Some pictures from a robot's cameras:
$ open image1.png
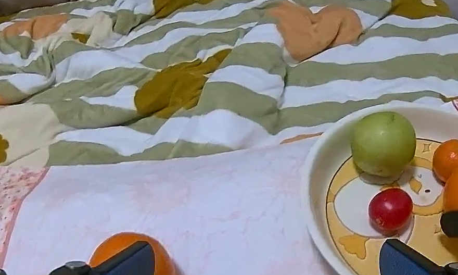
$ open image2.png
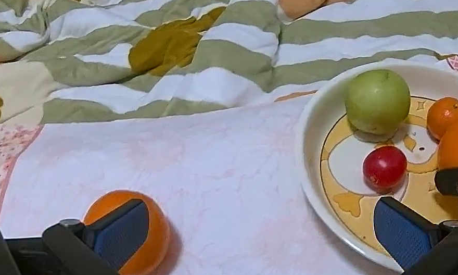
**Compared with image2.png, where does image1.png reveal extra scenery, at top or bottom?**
top

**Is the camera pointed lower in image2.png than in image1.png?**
yes

